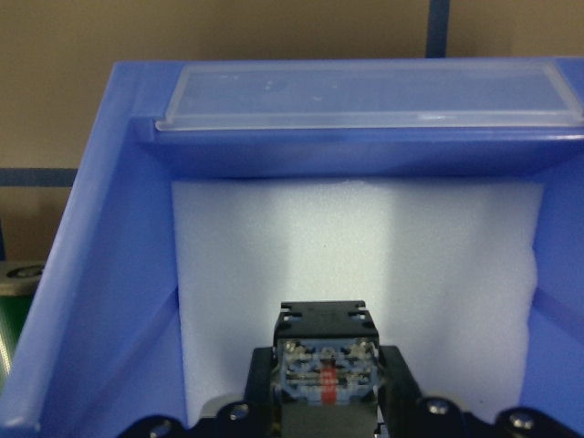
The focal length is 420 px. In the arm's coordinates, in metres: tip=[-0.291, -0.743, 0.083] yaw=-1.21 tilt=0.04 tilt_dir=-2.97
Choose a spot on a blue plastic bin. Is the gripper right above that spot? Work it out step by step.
Blue plastic bin: at (98, 360)
Spot straight below the gripper: (325, 371)
Offset right in the picture ≈ -0.072 m
Offset up in the picture ≈ 0.020 m
Picture right, in the arm's axes = (cos(yaw), sin(yaw)) = (cos(-1.21), sin(-1.21)) = (0.353, -0.936)
Picture up, in the arm's axes = (-sin(yaw), cos(yaw)) = (0.936, 0.353)
Move = offset right * picture right + offset up * picture up = -0.072 * (0.353, -0.936) + 0.020 * (0.936, 0.353) = (-0.007, 0.074) m
New position = tip + move = (-0.291, -0.743) + (-0.007, 0.074) = (-0.298, -0.669) m
Distance to move = sqrt((-0.007)^2 + 0.074^2) = 0.074 m
Lined up (within 0.02 m)? 0.074 >= 0.02, so no
